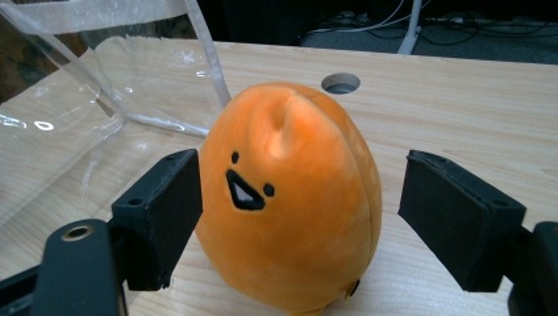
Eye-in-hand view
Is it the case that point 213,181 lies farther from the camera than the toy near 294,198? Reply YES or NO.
YES.

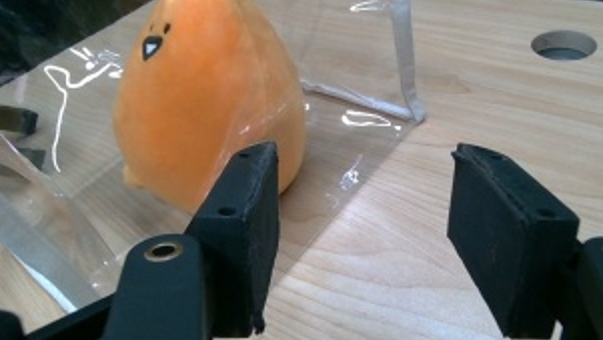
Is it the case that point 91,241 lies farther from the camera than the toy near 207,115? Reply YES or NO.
YES.

